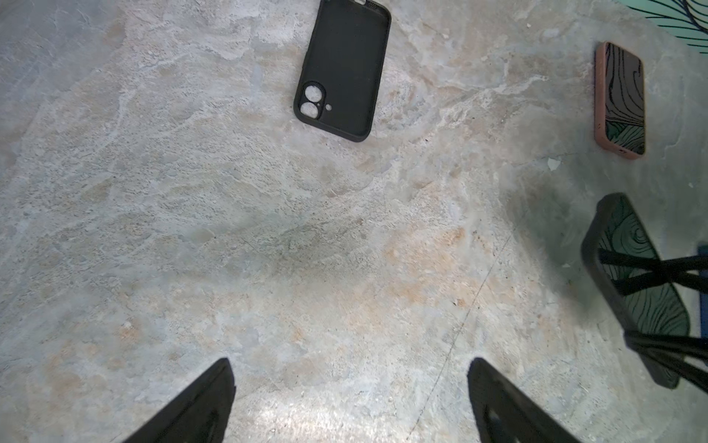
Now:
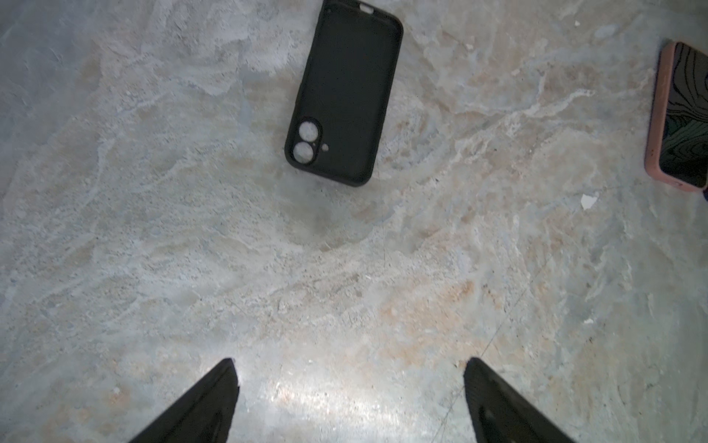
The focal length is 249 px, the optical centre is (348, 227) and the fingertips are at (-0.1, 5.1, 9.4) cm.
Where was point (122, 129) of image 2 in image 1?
[143, 82]
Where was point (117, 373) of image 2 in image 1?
[129, 307]
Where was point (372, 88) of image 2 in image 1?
[367, 61]
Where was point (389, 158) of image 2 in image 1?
[384, 120]
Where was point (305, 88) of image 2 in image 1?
[310, 57]
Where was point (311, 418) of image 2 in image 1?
[322, 352]
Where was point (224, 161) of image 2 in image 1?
[238, 114]
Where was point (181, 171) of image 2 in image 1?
[197, 121]
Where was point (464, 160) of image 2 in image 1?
[448, 125]
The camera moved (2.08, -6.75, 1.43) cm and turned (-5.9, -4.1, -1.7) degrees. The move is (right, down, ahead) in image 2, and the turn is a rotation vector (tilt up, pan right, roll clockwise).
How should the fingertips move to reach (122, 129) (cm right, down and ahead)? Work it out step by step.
Same point in image 1: (143, 82)
Lens distortion: small
Without the rotation = (143, 82) rotated by (5.9, 4.1, 1.7) degrees = (164, 49)
Shift in y = 49 − 129 = -80 px
Pixels from centre = 49 − 227 = -178 px
Depth = (focal length × move down − pixels from centre × move ahead) ÷ shift = (249 × (-6.75) − (-178) × 1.43) ÷ (-80) = (-1680.75 − (-254.54)) ÷ (-80) = -1426.21 ÷ (-80) = 17.8 cm
Right of the camera ≈ -16.2 cm
Down from the camera ≈ -6.6 cm
Offset = (right, down, depth) − fingertips = (-16.2, -6.6, 17.8) − (-0.1, 5.1, 9.4) = (-16.1, -11.7, 8.4) cm
Between the fingers? no
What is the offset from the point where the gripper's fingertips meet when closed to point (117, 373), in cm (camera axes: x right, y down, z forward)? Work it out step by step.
Same point in image 1: (129, 307)
Lens distortion: small
Without the rotation = (129, 307) rotated by (5.9, 4.1, 1.7) degrees = (162, 270)
Shift in y = 270 − 373 = -103 px
Pixels from centre = 270 − 227 = 43 px
Depth = (focal length × move down − pixels from centre × move ahead) ÷ shift = (249 × (-6.75) − 43 × 1.43) ÷ (-103) = (-1680.75 − 61.49) ÷ (-103) = -1742.24 ÷ (-103) = 16.9 cm
Right of the camera ≈ -15.8 cm
Down from the camera ≈ 9.2 cm
Offset = (right, down, depth) − fingertips = (-15.8, 9.2, 16.9) − (-0.1, 5.1, 9.4) = (-15.7, 4.1, 7.5) cm
Between the fingers? no
